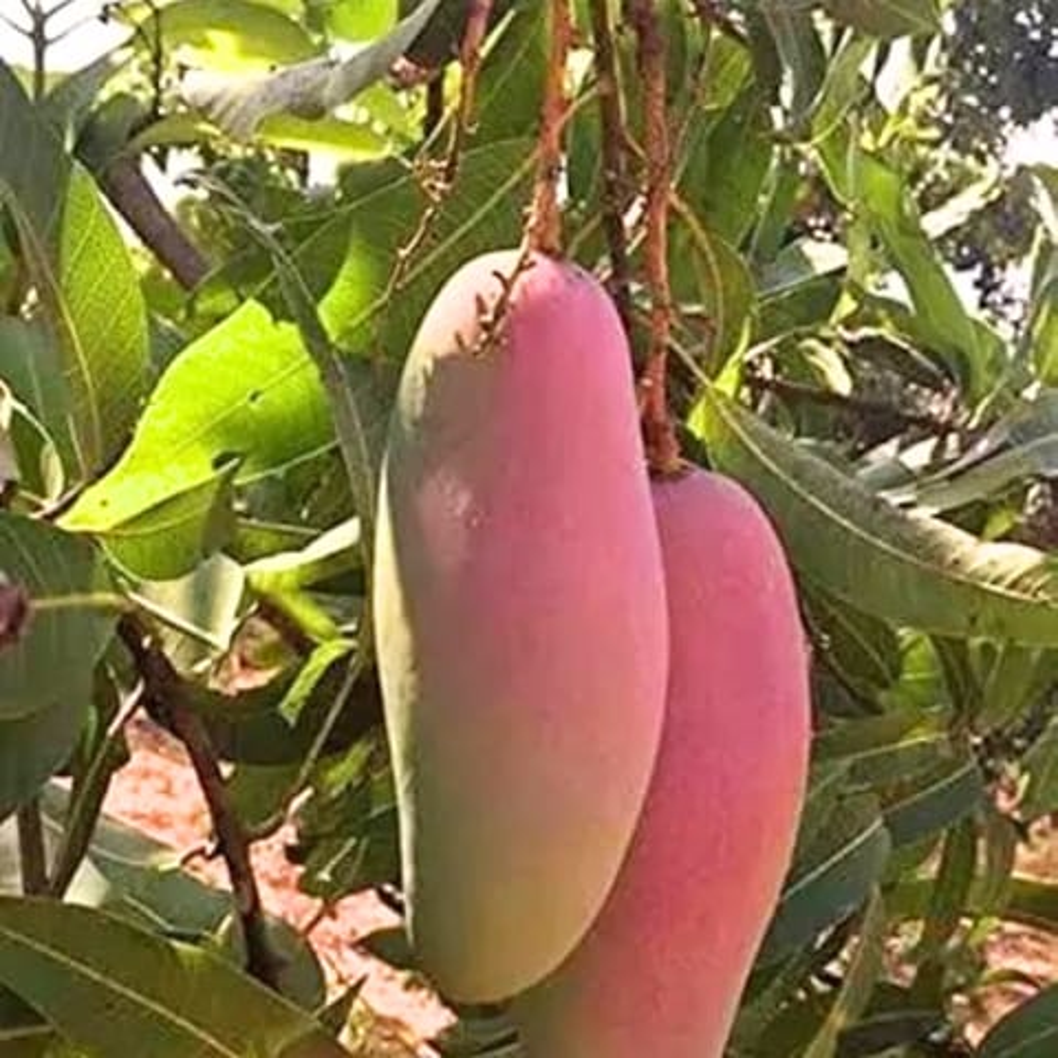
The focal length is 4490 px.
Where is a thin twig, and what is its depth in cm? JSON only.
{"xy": [212, 790], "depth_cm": 124.7}
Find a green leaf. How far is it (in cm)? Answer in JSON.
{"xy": [276, 358], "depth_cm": 127.5}
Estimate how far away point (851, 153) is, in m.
1.608
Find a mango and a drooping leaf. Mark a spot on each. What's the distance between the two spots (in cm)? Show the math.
Mango: pixel (519, 622), depth: about 102.0 cm
Drooping leaf: pixel (920, 267), depth: about 163.9 cm
Gap in the image plane: about 18.6 cm
Depth gap = 163.9 - 102.0 = 61.9 cm
Distance = sqrt(gap in the image plane^2 + depth gap^2) = sqrt(18.6^2 + 61.9^2) = 64.6 cm
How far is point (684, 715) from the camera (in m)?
1.056
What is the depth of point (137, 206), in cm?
160.1
